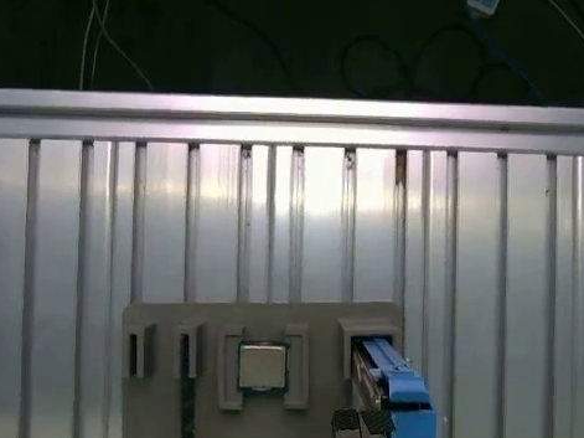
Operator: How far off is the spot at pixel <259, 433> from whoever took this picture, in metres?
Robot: 0.358 m
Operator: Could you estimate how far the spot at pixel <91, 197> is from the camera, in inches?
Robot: 15.3 in
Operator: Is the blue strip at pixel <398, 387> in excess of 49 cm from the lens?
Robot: no
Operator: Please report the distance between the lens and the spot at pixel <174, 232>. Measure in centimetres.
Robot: 38.2 cm
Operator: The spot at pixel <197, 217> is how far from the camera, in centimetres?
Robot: 38.2 cm
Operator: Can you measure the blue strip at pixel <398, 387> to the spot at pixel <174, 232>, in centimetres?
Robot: 22.9 cm
